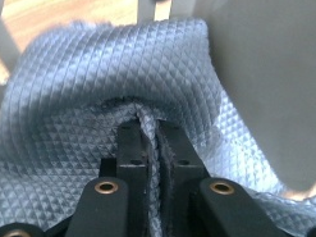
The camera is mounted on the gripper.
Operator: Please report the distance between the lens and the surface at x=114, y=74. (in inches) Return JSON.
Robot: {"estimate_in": 3.9}
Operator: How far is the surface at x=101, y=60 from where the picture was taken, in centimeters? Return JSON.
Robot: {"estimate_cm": 9.7}
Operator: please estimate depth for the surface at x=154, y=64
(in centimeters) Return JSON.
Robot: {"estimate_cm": 10.2}
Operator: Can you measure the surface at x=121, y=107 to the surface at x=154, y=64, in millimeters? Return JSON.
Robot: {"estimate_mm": 21}
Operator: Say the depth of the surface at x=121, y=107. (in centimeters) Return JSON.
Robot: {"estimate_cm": 10.9}
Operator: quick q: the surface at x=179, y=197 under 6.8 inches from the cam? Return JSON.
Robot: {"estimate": true}
